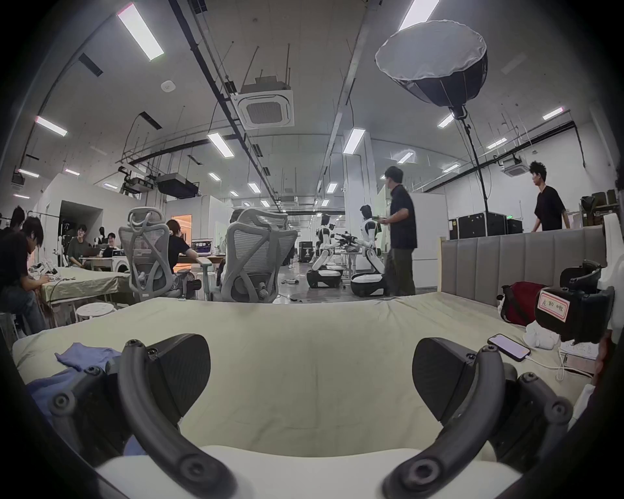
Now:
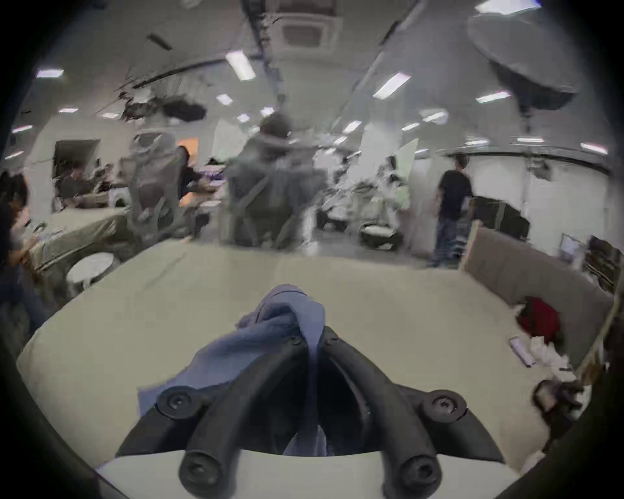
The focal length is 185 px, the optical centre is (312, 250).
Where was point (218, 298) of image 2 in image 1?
[186, 330]
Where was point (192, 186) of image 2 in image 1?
[185, 255]
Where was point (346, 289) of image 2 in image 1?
[298, 323]
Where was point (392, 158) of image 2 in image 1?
[365, 207]
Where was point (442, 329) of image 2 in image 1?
[394, 343]
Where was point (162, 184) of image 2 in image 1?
[156, 252]
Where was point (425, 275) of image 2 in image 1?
[394, 302]
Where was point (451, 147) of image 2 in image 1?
[428, 181]
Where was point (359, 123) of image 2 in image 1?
[337, 182]
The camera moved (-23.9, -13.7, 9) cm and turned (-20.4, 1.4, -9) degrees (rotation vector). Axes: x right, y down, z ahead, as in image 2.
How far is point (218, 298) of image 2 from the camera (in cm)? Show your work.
In image 1: (186, 330)
Lens distortion: too large to triangulate
Depth ≈ 52.9 cm
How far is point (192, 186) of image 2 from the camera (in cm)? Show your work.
In image 1: (185, 255)
Lens distortion: too large to triangulate
Depth ≈ 128.7 cm
